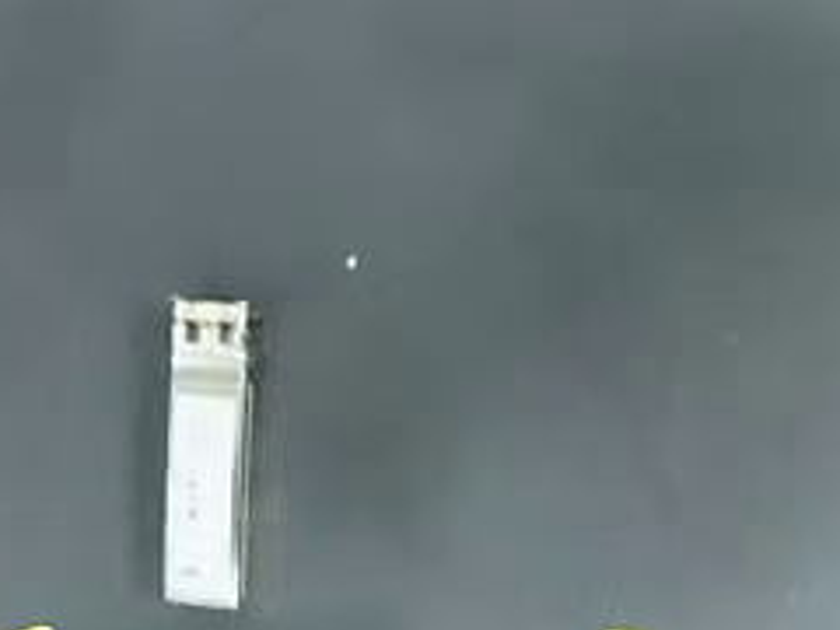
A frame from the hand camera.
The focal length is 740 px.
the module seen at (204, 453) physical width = 1.5cm
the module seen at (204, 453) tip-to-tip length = 5.6cm
